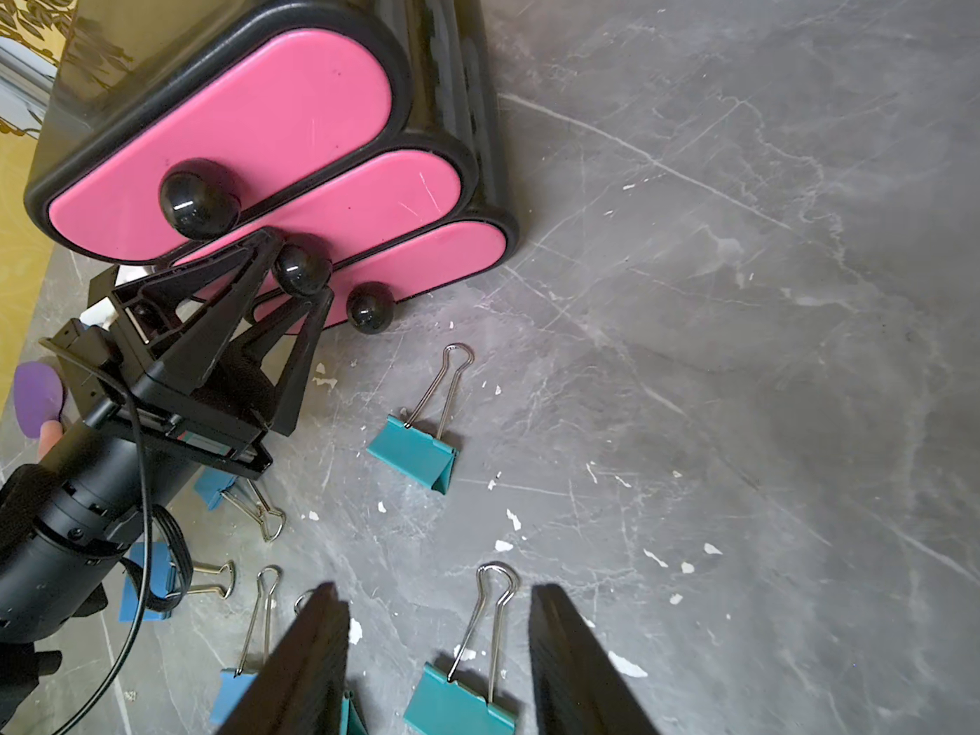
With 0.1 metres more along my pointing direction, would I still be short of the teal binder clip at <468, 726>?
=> No
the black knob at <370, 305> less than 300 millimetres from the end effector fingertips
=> Yes
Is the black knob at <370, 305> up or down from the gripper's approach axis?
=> For pointing at the black knob at <370, 305>, the required vertical shift in gripper coordinates is down.
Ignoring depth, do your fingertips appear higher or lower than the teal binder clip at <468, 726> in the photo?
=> In the photo, the fingertips appear higher than the teal binder clip at <468, 726>.
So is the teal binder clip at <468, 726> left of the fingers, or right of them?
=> Right for the teal binder clip at <468, 726>.
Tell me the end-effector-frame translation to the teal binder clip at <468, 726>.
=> It's 0.018 metres to the right, 0.166 metres down and 0.062 metres forward in the gripper's frame.
